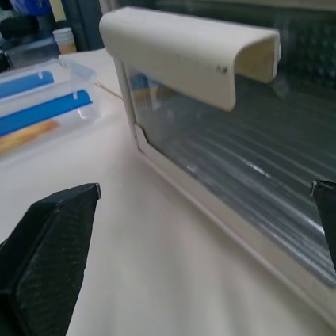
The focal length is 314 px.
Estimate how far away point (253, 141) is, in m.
0.31
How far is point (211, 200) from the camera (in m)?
0.24
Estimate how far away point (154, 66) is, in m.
0.18
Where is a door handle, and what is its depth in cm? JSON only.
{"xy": [185, 54], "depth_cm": 14.8}
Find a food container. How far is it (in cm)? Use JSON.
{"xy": [12, 117], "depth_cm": 37.1}
